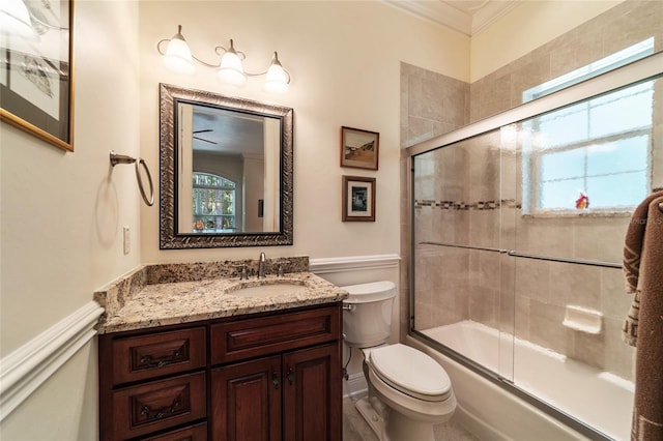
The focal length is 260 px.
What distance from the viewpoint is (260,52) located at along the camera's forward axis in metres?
1.61

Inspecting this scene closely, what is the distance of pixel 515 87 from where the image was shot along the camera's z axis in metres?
2.04

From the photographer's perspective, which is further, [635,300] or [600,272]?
[600,272]

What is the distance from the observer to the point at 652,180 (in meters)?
1.41

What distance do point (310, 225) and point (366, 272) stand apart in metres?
0.55

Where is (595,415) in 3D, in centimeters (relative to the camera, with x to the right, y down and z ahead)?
(142, 105, 141)

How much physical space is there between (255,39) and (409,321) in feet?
7.39

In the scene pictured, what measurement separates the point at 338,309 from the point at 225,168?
3.36 ft

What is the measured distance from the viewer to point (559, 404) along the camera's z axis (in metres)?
1.41

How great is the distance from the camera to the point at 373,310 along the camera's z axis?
167cm

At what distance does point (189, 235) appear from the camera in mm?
1455

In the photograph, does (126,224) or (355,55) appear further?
(355,55)

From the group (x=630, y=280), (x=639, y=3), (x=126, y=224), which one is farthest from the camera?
(x=639, y=3)

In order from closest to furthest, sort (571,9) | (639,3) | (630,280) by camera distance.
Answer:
(630,280) → (639,3) → (571,9)

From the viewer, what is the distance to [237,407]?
1.03 metres

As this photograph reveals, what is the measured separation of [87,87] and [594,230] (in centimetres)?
256

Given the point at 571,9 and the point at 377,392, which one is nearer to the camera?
the point at 377,392

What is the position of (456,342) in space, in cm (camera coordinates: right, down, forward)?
(99, 97, 208)

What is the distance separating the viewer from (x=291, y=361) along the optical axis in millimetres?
1131

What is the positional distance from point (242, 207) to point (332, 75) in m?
1.11

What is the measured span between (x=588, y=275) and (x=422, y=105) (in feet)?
5.39

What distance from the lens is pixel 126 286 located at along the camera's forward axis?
3.46 feet

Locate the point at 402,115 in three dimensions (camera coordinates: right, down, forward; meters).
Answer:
(0.56, -0.83, 2.06)
